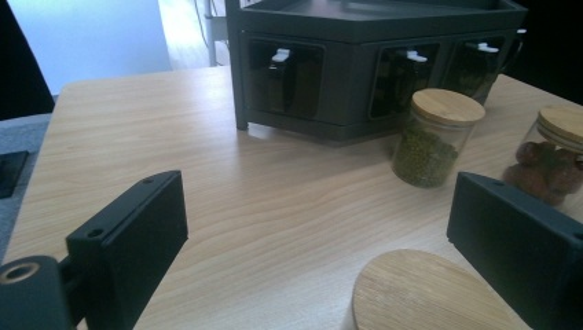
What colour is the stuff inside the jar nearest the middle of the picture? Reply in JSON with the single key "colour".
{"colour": "green"}

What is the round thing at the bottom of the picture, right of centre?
A wooden lid

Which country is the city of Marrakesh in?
Morocco

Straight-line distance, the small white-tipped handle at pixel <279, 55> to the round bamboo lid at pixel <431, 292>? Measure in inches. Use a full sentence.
The Euclidean distance from the small white-tipped handle at pixel <279, 55> to the round bamboo lid at pixel <431, 292> measures 9.6 in.

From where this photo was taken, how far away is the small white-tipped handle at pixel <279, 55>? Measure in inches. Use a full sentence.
The camera's distance to the small white-tipped handle at pixel <279, 55> comes out to 11.7 in.

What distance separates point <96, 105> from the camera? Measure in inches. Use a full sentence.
Relative to the camera, point <96, 105> sits at a depth of 16.5 in.

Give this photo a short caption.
Wooden-lidded jars and a dark rack on a table

